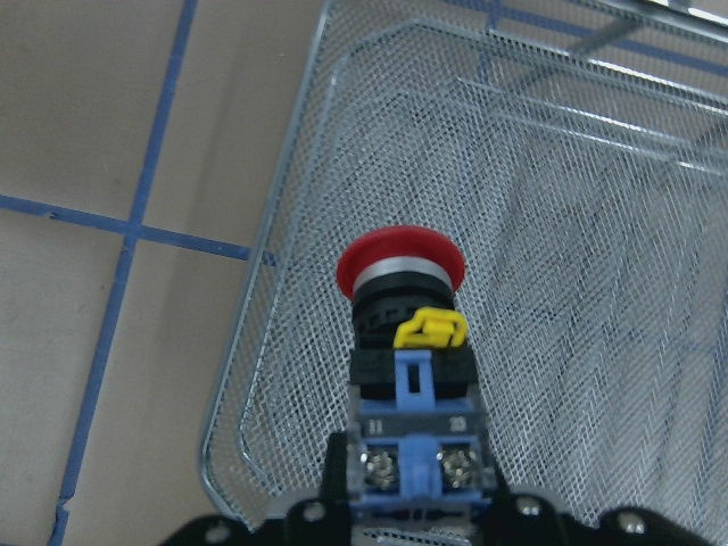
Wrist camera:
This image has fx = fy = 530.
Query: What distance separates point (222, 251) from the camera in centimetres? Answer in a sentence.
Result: The photo places point (222, 251) at a depth of 39.4 cm.
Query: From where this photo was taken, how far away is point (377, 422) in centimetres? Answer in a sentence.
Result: Point (377, 422) sits 12.6 cm from the camera.
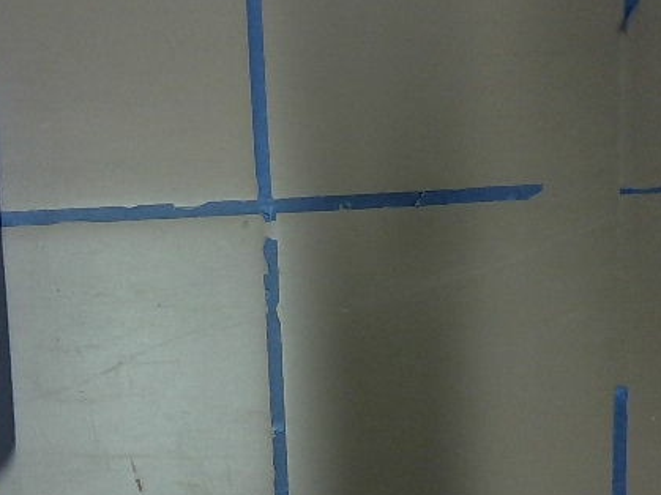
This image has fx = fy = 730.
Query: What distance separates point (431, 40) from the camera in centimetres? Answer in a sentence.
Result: The photo places point (431, 40) at a depth of 49.1 cm.
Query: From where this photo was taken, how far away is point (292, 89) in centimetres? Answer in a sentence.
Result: Point (292, 89) sits 48.8 cm from the camera.
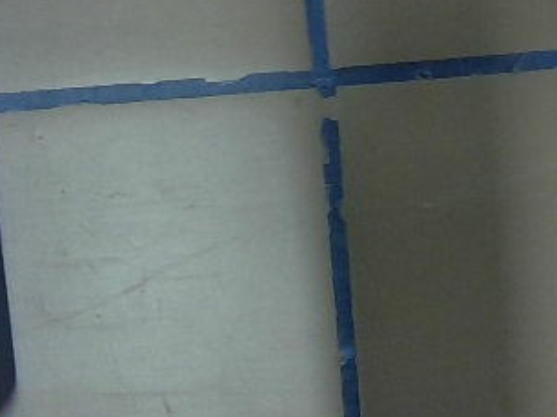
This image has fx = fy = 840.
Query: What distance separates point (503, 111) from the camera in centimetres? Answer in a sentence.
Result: The photo places point (503, 111) at a depth of 44.7 cm.
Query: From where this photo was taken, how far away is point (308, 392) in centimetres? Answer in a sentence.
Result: Point (308, 392) sits 48.6 cm from the camera.
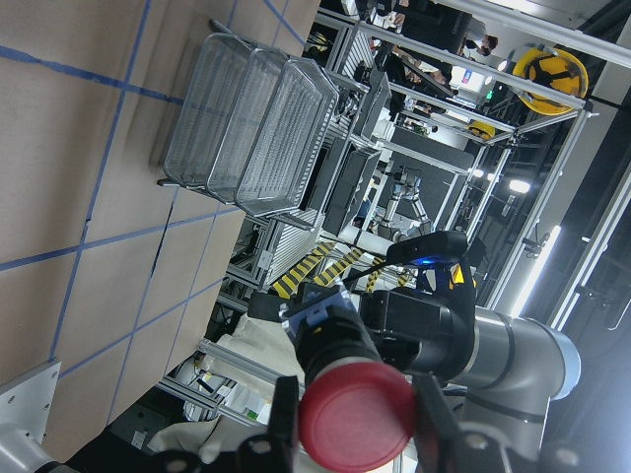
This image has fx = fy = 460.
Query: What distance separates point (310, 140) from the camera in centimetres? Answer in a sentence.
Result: The photo places point (310, 140) at a depth of 98.7 cm.
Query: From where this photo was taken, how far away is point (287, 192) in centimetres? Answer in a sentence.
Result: Point (287, 192) sits 99.5 cm from the camera.
